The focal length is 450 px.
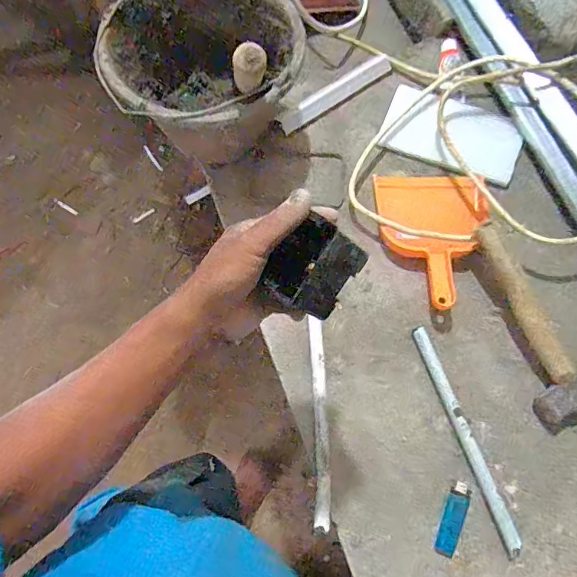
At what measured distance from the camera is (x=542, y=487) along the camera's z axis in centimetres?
54.1

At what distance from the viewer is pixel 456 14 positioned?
712 mm

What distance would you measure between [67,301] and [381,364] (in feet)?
3.65

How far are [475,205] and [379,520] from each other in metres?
0.44

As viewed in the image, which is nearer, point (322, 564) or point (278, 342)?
point (322, 564)

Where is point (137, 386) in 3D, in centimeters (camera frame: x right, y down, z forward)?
(-11.3, 7.3, 33.5)

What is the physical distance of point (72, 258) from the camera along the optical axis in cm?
140.2

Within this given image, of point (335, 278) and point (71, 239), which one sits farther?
point (71, 239)

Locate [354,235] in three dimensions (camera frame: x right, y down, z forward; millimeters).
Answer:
(95, -76, 645)

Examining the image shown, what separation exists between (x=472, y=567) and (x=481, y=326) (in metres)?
0.29

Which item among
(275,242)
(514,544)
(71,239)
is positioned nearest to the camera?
(275,242)

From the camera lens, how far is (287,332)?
2.011ft

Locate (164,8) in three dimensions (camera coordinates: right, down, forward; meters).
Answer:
(-0.168, -0.379, 0.604)

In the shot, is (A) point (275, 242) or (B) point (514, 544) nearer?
(A) point (275, 242)

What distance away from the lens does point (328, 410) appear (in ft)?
1.85

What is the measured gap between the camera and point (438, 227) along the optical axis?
0.64 metres

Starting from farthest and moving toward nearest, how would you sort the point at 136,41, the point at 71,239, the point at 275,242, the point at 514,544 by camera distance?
the point at 71,239
the point at 136,41
the point at 514,544
the point at 275,242

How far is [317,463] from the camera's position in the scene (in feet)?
1.79

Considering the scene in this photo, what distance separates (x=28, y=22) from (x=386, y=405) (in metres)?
1.69

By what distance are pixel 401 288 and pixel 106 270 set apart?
1.05 meters

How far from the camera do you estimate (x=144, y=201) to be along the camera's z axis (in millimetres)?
1430

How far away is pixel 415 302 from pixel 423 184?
18.7cm

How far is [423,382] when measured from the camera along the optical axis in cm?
58.1
